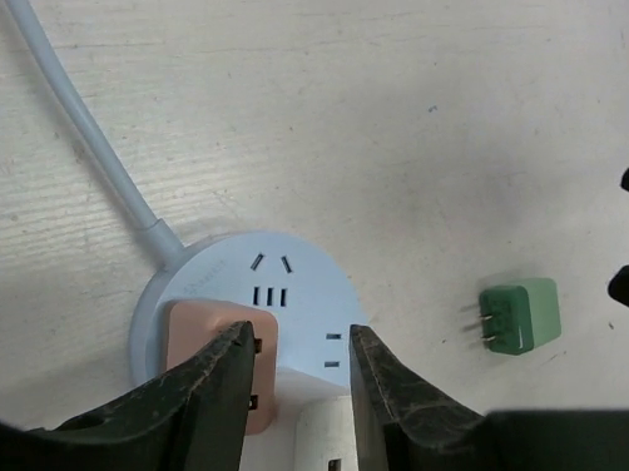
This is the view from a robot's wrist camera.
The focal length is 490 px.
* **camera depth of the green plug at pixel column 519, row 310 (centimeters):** 29.3
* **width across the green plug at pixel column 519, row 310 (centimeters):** 4.9
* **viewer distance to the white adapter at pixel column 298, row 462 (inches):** 5.9
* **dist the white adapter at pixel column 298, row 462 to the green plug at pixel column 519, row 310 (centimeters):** 19.4
